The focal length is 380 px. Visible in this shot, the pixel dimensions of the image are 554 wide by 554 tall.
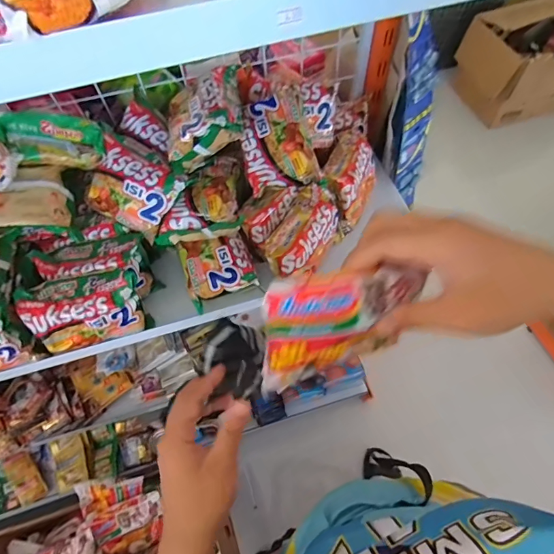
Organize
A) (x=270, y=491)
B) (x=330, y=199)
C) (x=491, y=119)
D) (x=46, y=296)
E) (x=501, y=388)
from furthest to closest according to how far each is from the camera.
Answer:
(x=270, y=491) → (x=491, y=119) → (x=501, y=388) → (x=330, y=199) → (x=46, y=296)

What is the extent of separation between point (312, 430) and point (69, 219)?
2154mm

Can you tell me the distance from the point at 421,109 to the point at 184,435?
0.603 metres

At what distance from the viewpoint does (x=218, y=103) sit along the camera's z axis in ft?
1.668

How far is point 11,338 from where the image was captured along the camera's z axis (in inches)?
19.38

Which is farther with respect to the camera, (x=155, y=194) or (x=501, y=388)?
(x=501, y=388)

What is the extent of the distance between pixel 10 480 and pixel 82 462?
0.212 meters

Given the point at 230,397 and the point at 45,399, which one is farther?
the point at 45,399

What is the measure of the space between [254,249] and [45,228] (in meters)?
0.289

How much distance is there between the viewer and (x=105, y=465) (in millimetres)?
1159

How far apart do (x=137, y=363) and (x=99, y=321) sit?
0.407 meters

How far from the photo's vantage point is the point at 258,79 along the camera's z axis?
1.878 feet

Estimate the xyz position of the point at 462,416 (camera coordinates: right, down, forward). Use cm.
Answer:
(80.6, 60.8, 166.9)

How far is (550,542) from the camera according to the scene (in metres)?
0.219

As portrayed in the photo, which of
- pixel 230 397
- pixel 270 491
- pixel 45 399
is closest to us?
pixel 230 397

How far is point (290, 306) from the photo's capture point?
0.245 meters

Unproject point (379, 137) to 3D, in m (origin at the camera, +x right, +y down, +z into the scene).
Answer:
(0.192, -0.260, 0.718)

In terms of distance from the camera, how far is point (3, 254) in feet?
1.653

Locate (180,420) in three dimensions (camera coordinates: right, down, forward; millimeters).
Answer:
(-83, 124, 330)

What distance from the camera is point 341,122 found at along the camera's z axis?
0.662 metres

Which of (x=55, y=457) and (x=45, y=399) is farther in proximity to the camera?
(x=55, y=457)

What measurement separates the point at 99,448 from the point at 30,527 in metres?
0.456

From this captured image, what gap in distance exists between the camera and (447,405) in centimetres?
168.7
